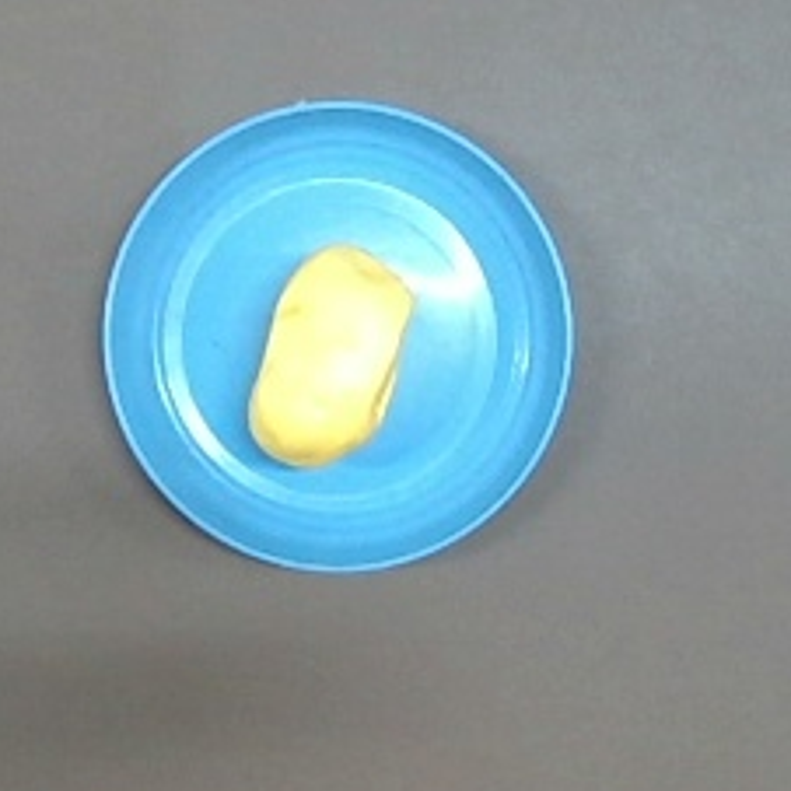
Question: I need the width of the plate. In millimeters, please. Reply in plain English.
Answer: Width-wise, the plate comes in at 200 mm.

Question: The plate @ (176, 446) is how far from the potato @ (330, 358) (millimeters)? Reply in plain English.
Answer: The distance separating the potato and the plate is roughly 89 mm.

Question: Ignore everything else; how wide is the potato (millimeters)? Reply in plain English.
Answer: The potato is roughly 55 mm across.

